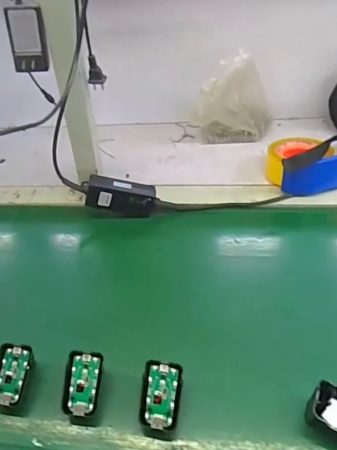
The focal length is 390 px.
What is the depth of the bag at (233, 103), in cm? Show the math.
Edge pixels: (240, 50), (240, 142)
Physical size ~ 18.1 cm
Size in the image = 142 - 50 = 92 px
Distance from the camera = focal length * physical size / size in the image = 390 * 18.1 / 92 = 76.7 cm
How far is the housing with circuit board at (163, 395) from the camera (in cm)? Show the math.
Edge pixels: (164, 362), (154, 438)
Physical size ~ 8.6 cm
Size in the image = sqrt((164 - 154)**2 + (438 - 362)**2) = 77 px
Distance from the camera = focal length * physical size / size in the image = 390 * 8.6 / 77 = 43.6 cm
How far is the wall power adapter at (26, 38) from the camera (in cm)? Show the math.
Edge pixels: (21, 4), (32, 72)
Physical size ~ 9.1 cm
Size in the image = sqrt((32 - 21)**2 + (72 - 4)**2) = 69 px
Distance from the camera = focal length * physical size / size in the image = 390 * 9.1 / 69 = 51.4 cm
